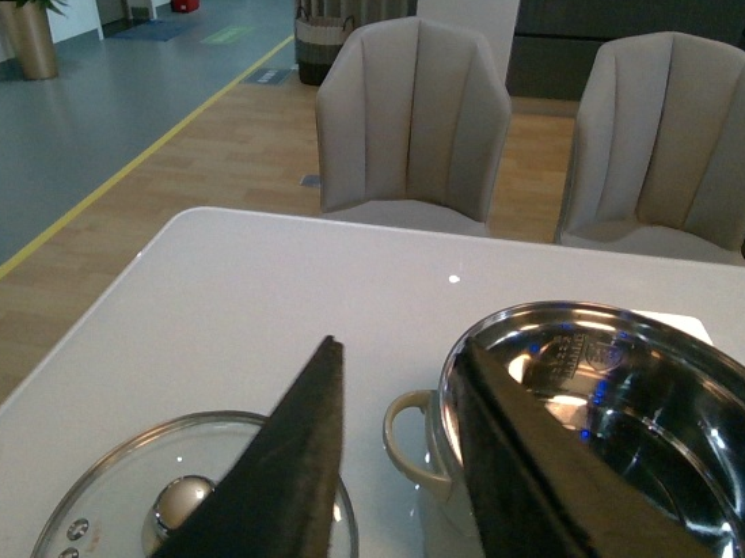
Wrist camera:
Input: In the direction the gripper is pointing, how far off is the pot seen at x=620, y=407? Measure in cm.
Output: 22.5 cm.
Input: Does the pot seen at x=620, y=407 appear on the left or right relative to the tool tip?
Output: Right!
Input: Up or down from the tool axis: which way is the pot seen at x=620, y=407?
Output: Down.
